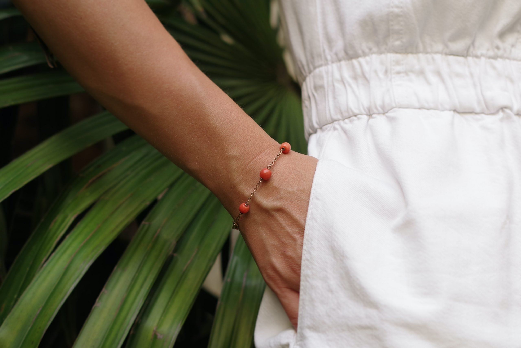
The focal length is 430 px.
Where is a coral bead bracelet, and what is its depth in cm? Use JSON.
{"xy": [262, 178], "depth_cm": 25.6}
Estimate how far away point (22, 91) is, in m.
0.314
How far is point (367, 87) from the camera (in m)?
0.266
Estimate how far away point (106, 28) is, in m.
0.238
